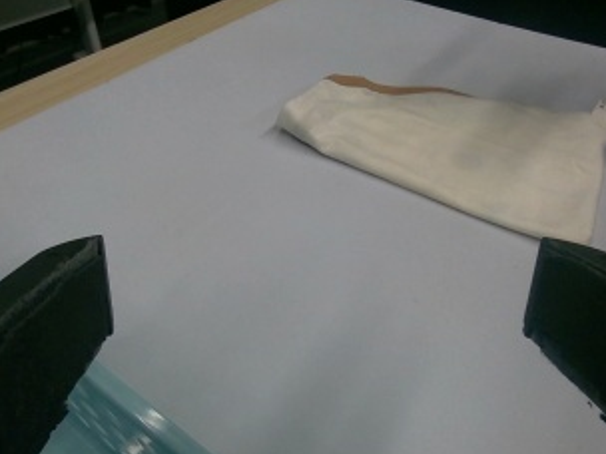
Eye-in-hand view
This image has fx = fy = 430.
What's the length of the vector from the point at (80, 158) to the point at (321, 351) (cm)? Answer in a sentence. -> The actual distance between the point at (80, 158) and the point at (321, 351) is close to 23.0 cm.
Which one is deeper in the image, the point at (80, 158) or the point at (278, 12)? Answer in a sentence. -> Of the point at (278, 12) and the point at (80, 158), the more remote from the camera is the point at (278, 12).
Give the range difference of the point at (298, 237) relative to the point at (258, 425). Use cm. Answer in a sentence. -> The extra depth of the point at (298, 237) over the point at (258, 425) is 7.9 cm.
depth from camera for the point at (407, 170)
Use cm. Answer in a sentence. -> The point at (407, 170) lies at roughly 31.9 cm from the camera.
